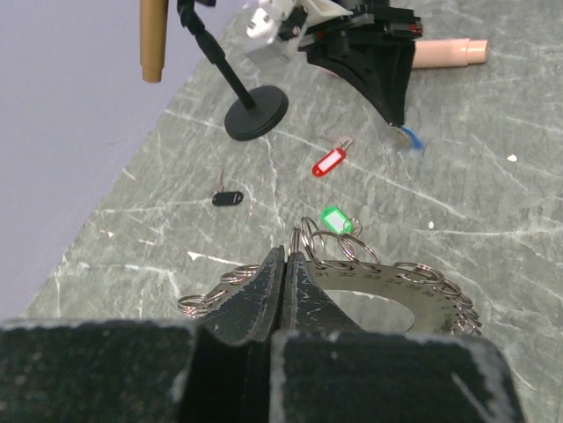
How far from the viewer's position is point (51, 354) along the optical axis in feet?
0.111

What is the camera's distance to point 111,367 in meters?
0.033

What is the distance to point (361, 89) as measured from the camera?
36.6cm

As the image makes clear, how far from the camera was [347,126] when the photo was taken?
0.505 m

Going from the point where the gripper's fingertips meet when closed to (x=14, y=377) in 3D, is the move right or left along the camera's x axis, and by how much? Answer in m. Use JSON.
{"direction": "left", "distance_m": 0.026}

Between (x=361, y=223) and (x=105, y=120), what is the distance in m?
0.519

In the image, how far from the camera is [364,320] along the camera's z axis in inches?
13.70

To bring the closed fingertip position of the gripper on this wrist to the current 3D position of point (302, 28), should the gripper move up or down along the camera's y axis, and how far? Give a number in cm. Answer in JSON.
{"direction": "up", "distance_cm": 15.7}

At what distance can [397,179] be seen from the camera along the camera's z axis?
418 mm

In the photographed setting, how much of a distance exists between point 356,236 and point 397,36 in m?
0.197

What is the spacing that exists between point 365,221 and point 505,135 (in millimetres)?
172

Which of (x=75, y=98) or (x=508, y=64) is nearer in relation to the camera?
(x=508, y=64)

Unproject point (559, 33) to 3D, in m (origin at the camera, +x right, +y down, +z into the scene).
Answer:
(0.327, -0.209, 0.423)

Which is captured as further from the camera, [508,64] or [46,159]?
[46,159]

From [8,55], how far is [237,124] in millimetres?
338

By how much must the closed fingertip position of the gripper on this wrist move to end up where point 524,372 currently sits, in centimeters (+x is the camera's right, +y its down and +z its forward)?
(17.7, 10.1, 11.9)

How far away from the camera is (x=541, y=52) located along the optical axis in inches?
16.57

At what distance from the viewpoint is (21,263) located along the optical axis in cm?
61.3

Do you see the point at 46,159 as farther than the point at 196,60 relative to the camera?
No

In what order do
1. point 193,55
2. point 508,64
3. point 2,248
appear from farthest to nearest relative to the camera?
point 193,55
point 2,248
point 508,64

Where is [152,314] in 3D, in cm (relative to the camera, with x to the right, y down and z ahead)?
(-15.9, 12.7, 48.0)

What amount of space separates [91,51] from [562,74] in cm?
69.0

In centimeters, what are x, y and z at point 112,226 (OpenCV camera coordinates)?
(-27.3, 2.4, 63.1)

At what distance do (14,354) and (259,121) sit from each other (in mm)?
564

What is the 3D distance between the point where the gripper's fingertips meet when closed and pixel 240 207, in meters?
0.369

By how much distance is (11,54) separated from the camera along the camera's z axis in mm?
571

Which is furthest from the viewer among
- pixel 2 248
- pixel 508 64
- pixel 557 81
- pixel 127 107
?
pixel 127 107
